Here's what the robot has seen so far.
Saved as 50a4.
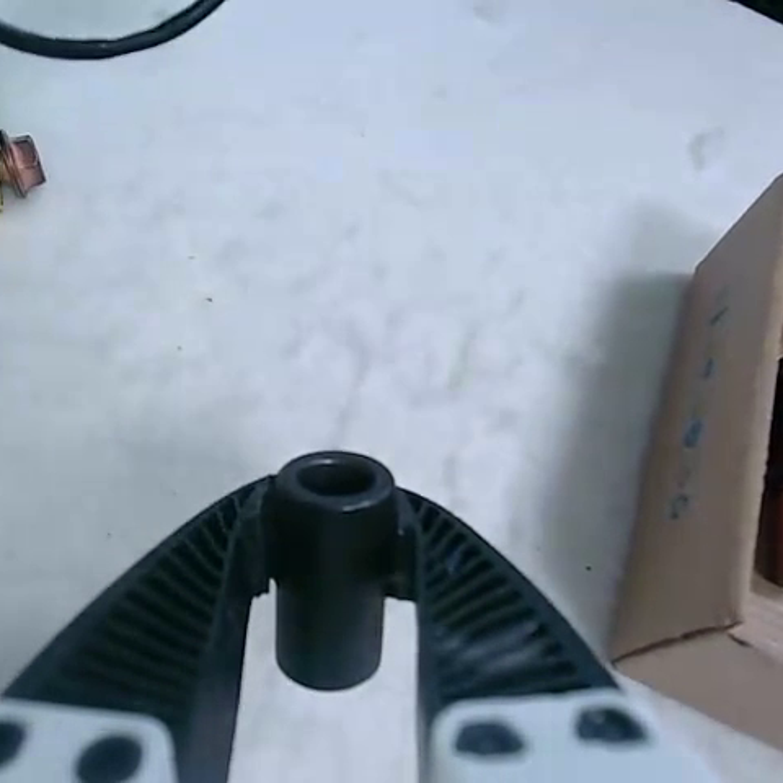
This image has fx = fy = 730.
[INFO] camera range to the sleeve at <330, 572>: 12.0 cm
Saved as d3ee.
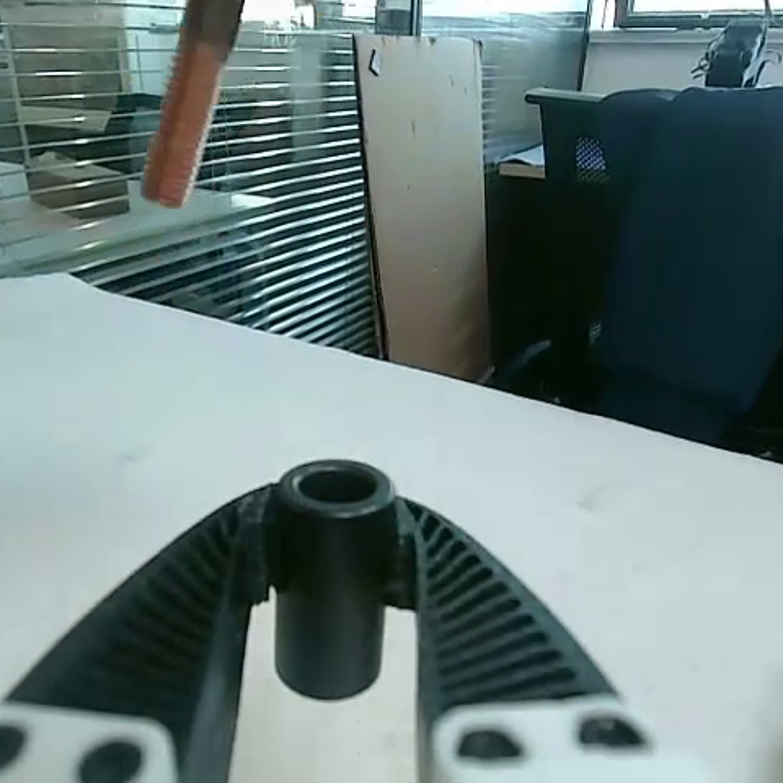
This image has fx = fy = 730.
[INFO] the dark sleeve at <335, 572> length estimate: 4.3 cm
